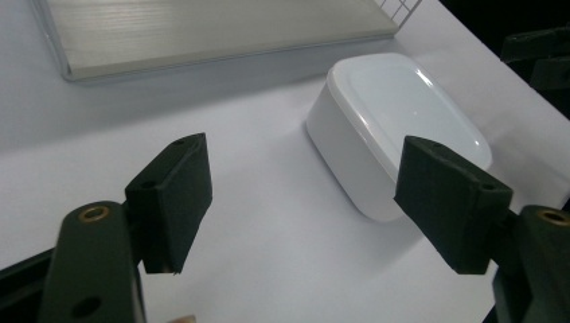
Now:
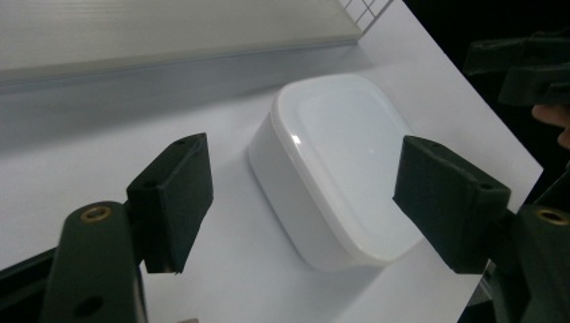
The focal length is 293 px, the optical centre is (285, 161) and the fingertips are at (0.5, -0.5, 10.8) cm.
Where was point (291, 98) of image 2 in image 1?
[343, 70]
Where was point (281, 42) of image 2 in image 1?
[327, 36]
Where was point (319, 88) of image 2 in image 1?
[366, 63]
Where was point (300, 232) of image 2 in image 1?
[356, 186]
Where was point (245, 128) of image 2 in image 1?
[302, 106]
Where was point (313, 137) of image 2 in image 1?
[366, 101]
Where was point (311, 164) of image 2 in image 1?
[365, 121]
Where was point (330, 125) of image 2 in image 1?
[378, 92]
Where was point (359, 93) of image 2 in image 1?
[402, 68]
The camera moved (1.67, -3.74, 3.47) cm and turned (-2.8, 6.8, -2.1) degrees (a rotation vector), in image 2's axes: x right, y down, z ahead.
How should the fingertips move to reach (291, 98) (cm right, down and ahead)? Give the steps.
In image 1: (343, 70)
Lens distortion: small
Corrected for the turn = (343, 70) rotated by (2.8, -6.8, 2.1) degrees = (312, 57)
Disparity in y = 57 - 98 = -41 px
Pixels from centre = 57 - 161 = -104 px
Depth = (focal length * move down - pixels from centre * move ahead) / disparity = (293 * (-3.74) - (-104) * 3.47) / (-41) = (-1095.82 - (-360.88)) / (-41) = -734.94 / (-41) = 17.9 cm
Right of the camera = (x - centre x) * depth / focal length = (291 - 285) * 17.9 / 293 = 0.4 cm
Down from the camera = (y - centre y) * depth / focal length = (98 - 161) * 17.9 / 293 = -3.8 cm
Offset = (right, down, depth) - fingertips = (0.4, -3.8, 17.9) - (0.5, -0.5, 10.8) = (-0.1, -3.3, 7.1) cm
If I closed now, would that point be between the fingertips? no
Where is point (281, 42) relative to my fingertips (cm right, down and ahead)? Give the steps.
In image 1: (327, 36)
Lens distortion: small
Corrected for the turn = (327, 36) rotated by (2.8, -6.8, 2.1) degrees = (297, 21)
Disparity in y = 21 - 42 = -21 px
Pixels from centre = 21 - 161 = -140 px
Depth = (focal length * move down - pixels from centre * move ahead) / disparity = (293 * (-3.74) - (-140) * 3.47) / (-21) = (-1095.82 - (-485.8)) / (-21) = -610.02 / (-21) = 29.0 cm
Right of the camera = (x - centre x) * depth / focal length = (281 - 285) * 29.0 / 293 = -0.4 cm
Down from the camera = (y - centre y) * depth / focal length = (42 - 161) * 29.0 / 293 = -11.8 cm
Offset = (right, down, depth) - fingertips = (-0.4, -11.8, 29.0) - (0.5, -0.5, 10.8) = (-0.9, -11.3, 18.2) cm
If I closed now, would that point be between the fingertips? no
